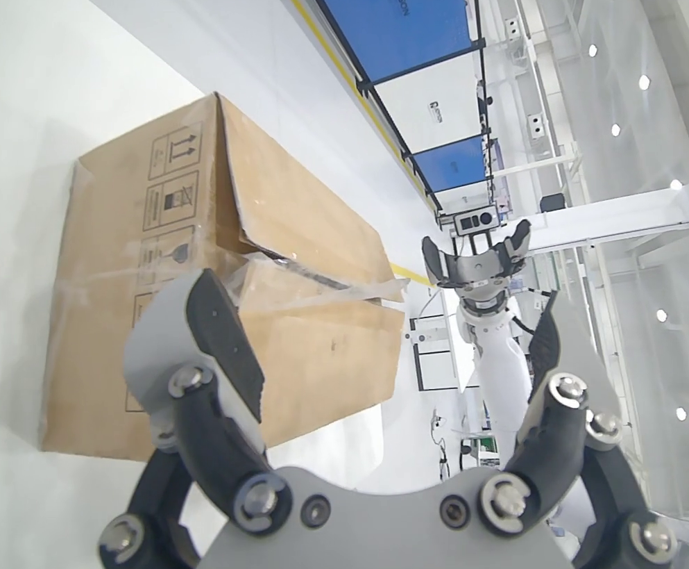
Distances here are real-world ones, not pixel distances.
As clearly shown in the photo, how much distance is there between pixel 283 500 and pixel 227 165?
0.714 ft

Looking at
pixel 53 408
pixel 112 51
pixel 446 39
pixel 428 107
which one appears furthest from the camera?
pixel 428 107

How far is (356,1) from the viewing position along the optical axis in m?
2.20

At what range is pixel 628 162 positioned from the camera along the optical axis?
506.2 cm

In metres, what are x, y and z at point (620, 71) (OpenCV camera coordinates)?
(4.645, -3.642, 4.790)

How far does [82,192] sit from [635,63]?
731.0 cm

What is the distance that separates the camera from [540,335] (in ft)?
0.34

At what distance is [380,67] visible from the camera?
110.18 inches

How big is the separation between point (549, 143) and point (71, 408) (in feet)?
23.41

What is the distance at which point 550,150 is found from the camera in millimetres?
5606

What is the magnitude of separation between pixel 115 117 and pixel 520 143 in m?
6.72

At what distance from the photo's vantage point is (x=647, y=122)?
14.957ft

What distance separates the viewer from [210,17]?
1378mm

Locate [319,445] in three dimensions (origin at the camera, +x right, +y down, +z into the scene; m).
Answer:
(-0.042, 0.273, 0.568)

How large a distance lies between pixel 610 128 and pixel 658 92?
103.1 centimetres

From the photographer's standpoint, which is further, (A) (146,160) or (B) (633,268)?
(B) (633,268)

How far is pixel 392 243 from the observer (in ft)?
10.79

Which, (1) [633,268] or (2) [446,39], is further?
(1) [633,268]

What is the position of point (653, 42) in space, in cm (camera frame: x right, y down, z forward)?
(459.8, -367.5, 405.1)

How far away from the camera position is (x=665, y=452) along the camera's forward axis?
5.25 meters

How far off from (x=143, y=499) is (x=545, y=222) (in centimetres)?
620.2

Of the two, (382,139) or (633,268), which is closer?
(382,139)

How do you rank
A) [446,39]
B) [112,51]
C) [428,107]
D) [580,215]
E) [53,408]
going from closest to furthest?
[53,408] < [112,51] < [446,39] < [428,107] < [580,215]
